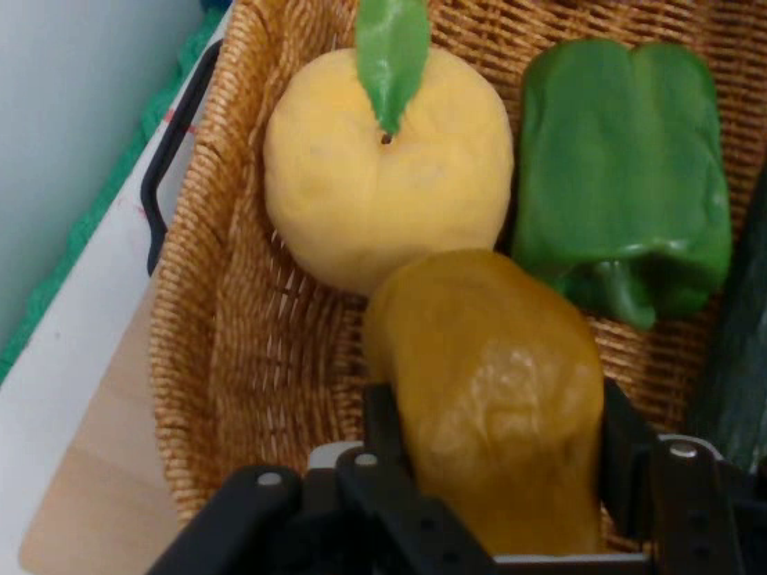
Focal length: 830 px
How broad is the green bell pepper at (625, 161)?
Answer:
Just about 2.4 inches.
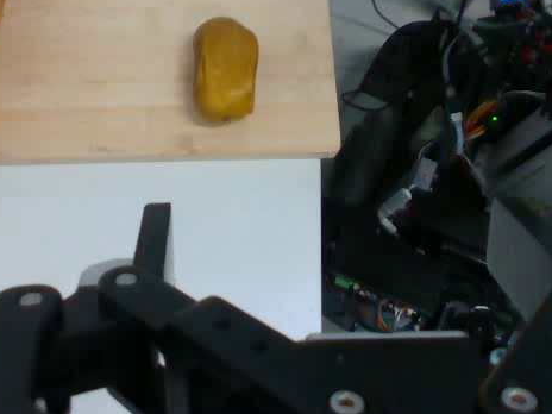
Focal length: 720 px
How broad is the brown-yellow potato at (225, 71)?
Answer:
Just about 2.1 inches.
